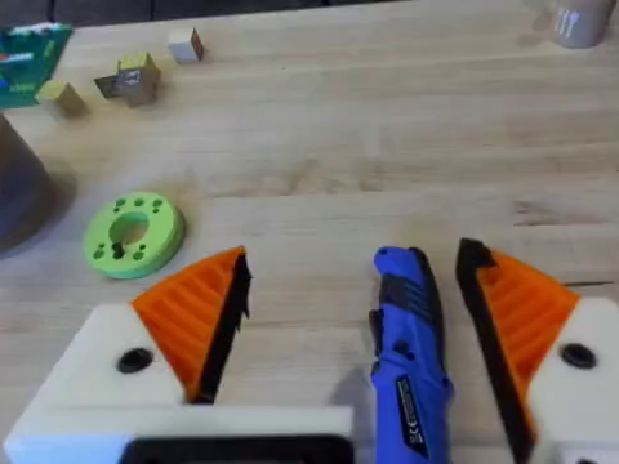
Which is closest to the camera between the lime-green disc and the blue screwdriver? the blue screwdriver
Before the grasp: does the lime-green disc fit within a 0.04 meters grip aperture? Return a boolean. false
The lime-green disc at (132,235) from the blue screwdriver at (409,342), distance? 0.286 meters
